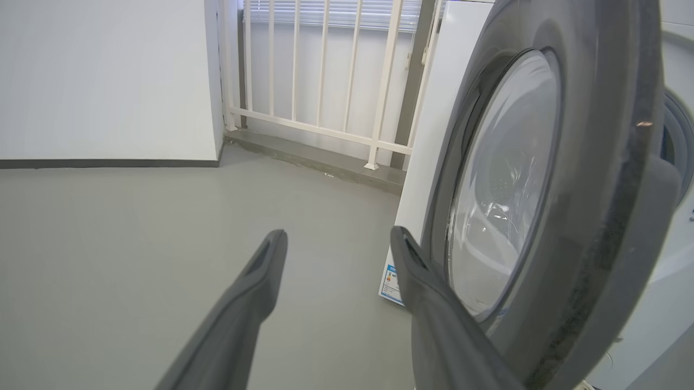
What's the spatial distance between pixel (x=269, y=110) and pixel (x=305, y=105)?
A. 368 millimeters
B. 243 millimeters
B
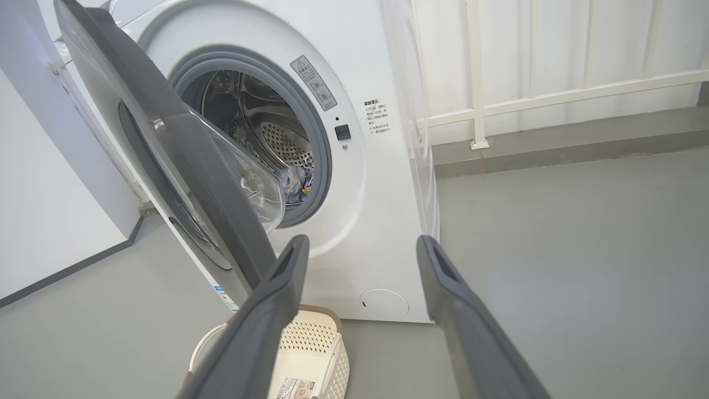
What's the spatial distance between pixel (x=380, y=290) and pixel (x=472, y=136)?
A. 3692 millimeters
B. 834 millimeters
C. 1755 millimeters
B
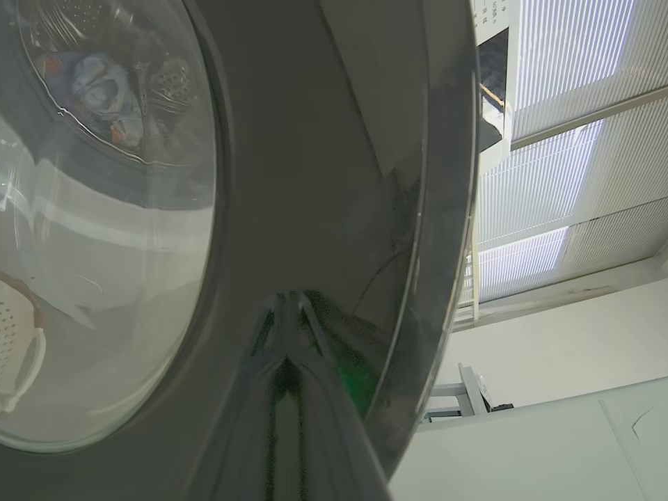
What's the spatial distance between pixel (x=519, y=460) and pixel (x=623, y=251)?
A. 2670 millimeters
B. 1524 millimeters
B
